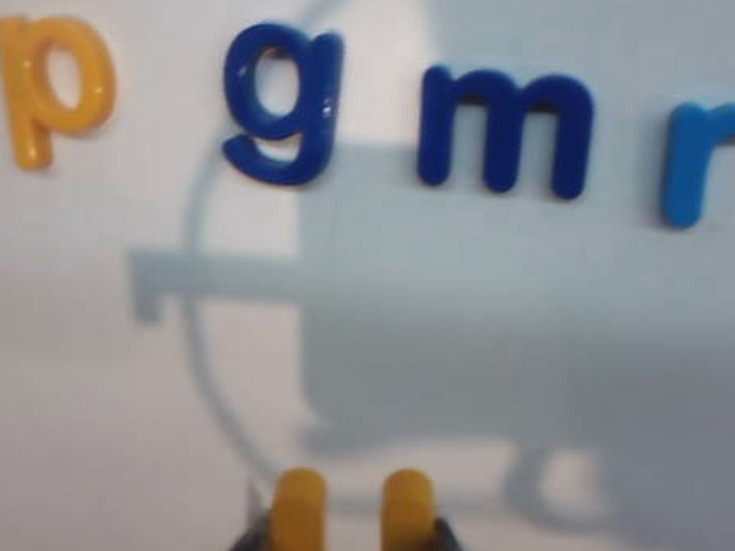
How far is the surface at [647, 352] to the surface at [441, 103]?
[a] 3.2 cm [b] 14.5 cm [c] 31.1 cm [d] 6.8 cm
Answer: [d] 6.8 cm
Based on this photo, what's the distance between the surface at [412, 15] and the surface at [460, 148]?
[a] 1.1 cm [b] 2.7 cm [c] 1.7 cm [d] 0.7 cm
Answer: [b] 2.7 cm
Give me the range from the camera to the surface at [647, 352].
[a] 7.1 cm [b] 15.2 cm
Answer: [b] 15.2 cm
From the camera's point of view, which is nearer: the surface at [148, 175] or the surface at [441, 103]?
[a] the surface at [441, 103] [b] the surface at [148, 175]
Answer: [a] the surface at [441, 103]
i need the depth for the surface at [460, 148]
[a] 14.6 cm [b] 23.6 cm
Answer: [a] 14.6 cm
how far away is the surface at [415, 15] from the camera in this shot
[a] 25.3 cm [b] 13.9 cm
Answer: [b] 13.9 cm
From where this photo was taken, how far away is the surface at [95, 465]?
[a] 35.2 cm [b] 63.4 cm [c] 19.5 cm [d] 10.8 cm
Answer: [c] 19.5 cm
